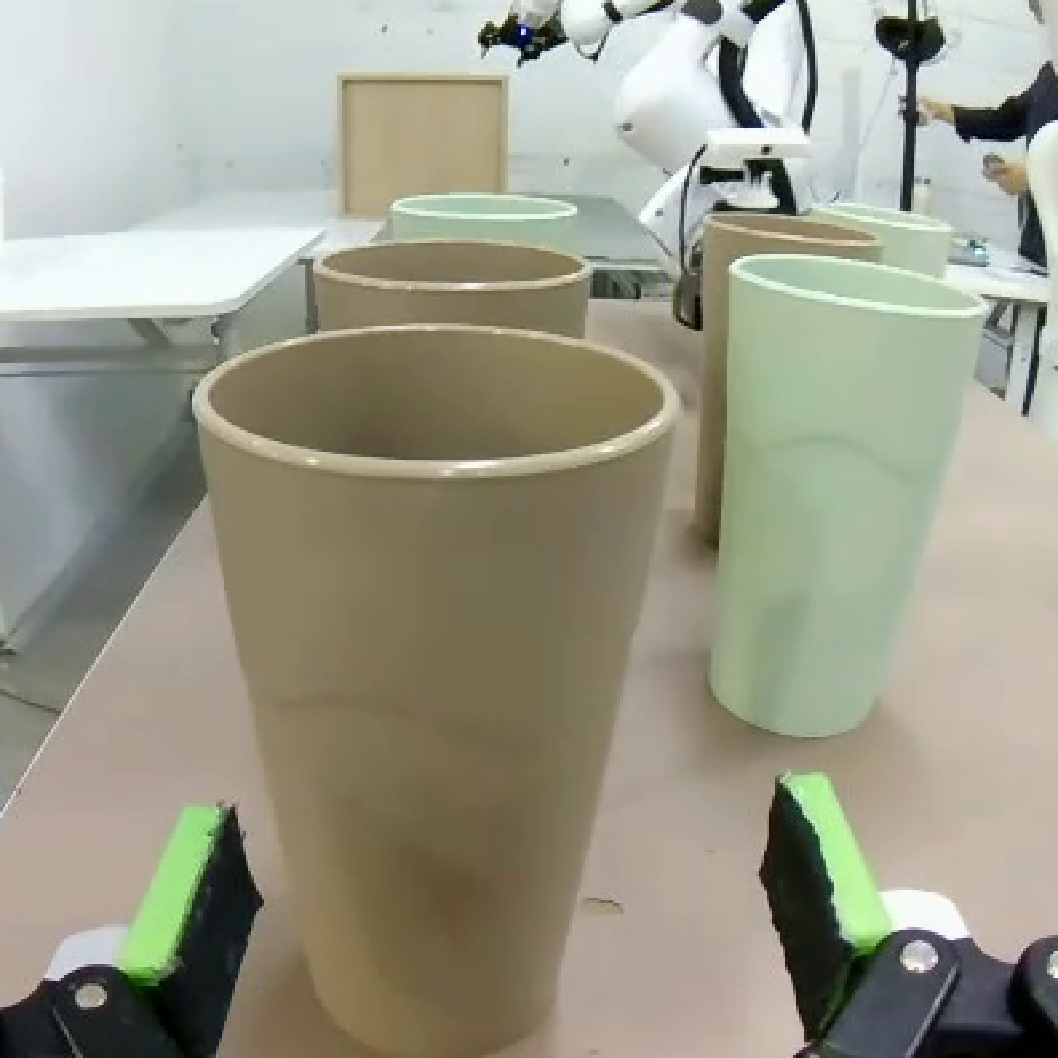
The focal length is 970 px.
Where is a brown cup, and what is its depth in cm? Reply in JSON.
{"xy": [546, 292], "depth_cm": 26.9}
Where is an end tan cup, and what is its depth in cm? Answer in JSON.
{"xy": [439, 492], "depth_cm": 13.5}
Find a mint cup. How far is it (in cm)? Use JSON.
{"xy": [848, 354], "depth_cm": 25.8}
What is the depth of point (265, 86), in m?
3.378
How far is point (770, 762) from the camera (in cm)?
31.4
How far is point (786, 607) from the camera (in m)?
0.306
